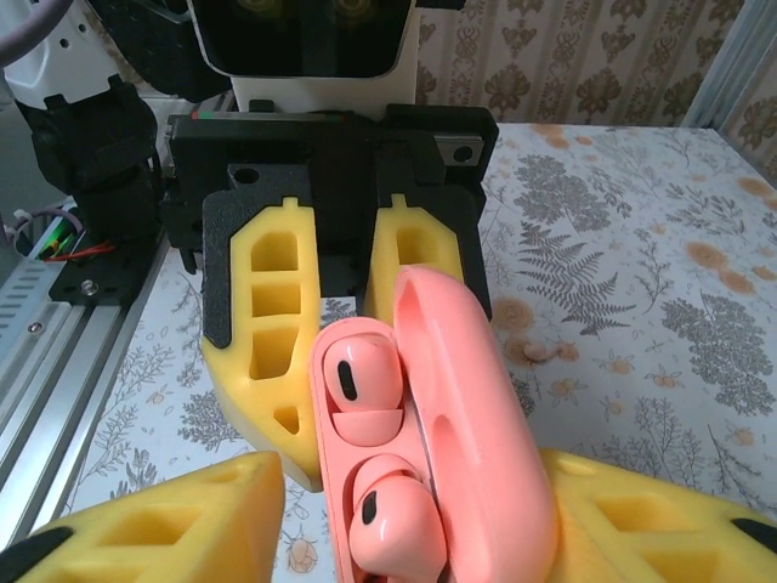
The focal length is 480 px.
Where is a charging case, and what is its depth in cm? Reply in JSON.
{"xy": [463, 440], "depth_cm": 7.0}
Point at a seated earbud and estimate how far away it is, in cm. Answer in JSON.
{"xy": [397, 535], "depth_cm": 6.9}
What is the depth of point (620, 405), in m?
0.364
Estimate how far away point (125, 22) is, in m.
0.202
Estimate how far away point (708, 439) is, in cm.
34.7
